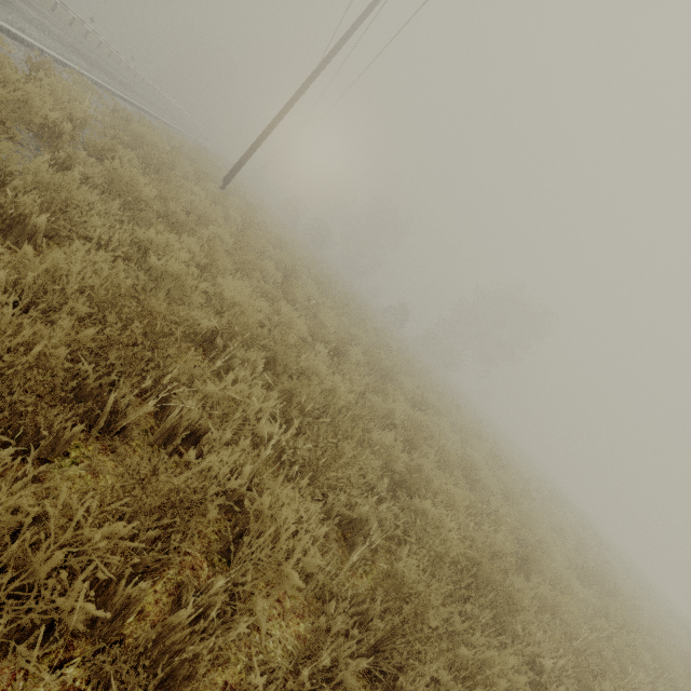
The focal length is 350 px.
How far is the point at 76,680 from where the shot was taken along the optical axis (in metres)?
1.32

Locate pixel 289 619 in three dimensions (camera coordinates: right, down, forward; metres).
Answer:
(-0.35, 1.73, 2.18)

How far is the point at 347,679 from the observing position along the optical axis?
1809mm

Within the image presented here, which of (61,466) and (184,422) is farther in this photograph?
(184,422)

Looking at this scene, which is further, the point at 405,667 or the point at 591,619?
the point at 591,619

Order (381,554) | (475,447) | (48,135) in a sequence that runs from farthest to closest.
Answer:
(475,447) → (48,135) → (381,554)

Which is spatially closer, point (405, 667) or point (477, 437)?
point (405, 667)

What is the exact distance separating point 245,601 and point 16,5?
16468 millimetres

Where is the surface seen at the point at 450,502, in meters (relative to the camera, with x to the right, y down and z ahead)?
(1.31, 1.96, 4.30)

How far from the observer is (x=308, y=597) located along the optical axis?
2.38 metres

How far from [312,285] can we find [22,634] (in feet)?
32.6

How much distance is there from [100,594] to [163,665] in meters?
0.39

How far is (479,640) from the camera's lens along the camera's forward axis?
2574 millimetres

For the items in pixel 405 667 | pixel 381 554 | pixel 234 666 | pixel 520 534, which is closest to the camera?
pixel 234 666

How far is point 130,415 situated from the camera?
2143 millimetres

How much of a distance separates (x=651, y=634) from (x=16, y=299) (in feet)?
49.0

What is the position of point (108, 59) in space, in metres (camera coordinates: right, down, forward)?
(-14.62, -17.62, 21.31)

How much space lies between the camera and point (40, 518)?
4.75 ft

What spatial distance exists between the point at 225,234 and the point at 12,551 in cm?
732

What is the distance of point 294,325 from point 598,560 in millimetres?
14354

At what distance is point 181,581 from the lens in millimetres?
1826

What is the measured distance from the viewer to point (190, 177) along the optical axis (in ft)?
32.8

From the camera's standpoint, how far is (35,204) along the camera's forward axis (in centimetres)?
283
